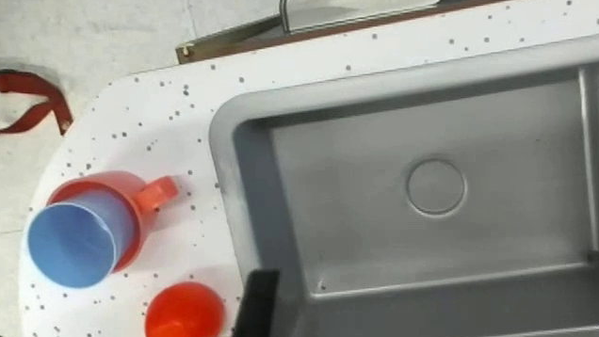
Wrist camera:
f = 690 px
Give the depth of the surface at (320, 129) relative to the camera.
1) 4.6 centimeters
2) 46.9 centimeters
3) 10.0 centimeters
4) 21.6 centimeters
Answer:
2
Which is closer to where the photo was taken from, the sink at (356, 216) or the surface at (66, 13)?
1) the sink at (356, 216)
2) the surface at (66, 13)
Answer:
1
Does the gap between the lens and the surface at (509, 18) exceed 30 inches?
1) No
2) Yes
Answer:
1
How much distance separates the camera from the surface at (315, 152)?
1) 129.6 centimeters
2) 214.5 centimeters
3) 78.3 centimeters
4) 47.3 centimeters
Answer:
4
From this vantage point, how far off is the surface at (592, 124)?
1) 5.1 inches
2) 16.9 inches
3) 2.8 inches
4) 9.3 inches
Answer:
2
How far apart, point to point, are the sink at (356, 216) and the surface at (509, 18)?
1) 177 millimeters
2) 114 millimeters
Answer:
1
